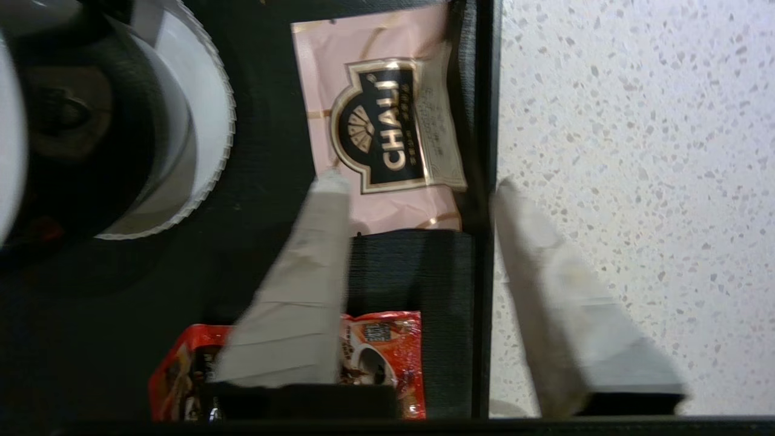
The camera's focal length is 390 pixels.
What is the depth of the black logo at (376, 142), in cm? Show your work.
Physical span ≈ 5.3 cm
Edges: (370, 61), (381, 191)
Span in the image = sqrt((381 - 370)^2 + (191 - 61)^2) = 130 px
Depth = focal length * physical span / span in the image = 390 * 5.3 / 130 = 15.9 cm
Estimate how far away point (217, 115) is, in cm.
15.3
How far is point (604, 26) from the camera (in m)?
0.160
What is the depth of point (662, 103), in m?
0.165
